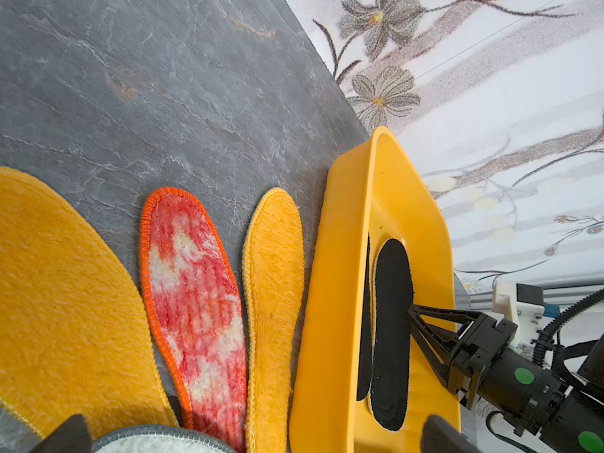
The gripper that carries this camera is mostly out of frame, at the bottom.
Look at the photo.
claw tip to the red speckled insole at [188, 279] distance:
138 millimeters
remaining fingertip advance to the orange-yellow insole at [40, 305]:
67 millimeters
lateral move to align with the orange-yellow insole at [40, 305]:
107 millimeters left
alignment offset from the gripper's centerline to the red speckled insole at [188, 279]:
48 millimeters left and 28 millimeters down
